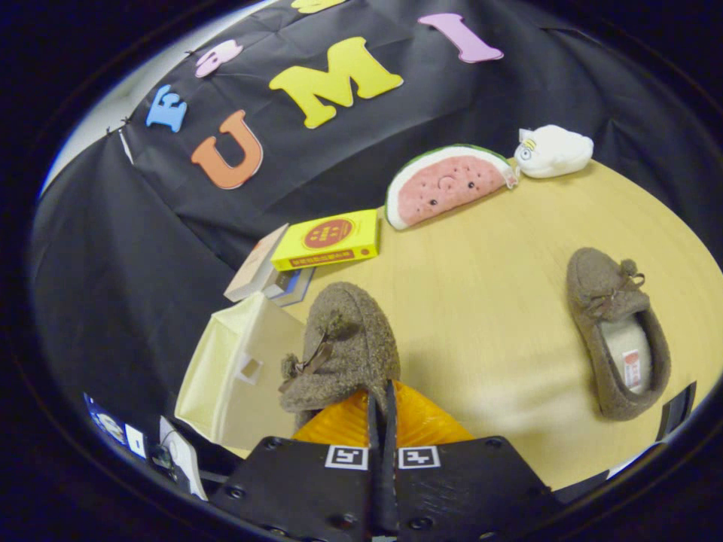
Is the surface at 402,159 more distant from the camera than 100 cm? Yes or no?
no
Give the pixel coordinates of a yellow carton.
328,239
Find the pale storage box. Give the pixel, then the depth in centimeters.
234,373, 24.7 cm
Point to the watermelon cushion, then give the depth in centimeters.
446,184, 45.2 cm
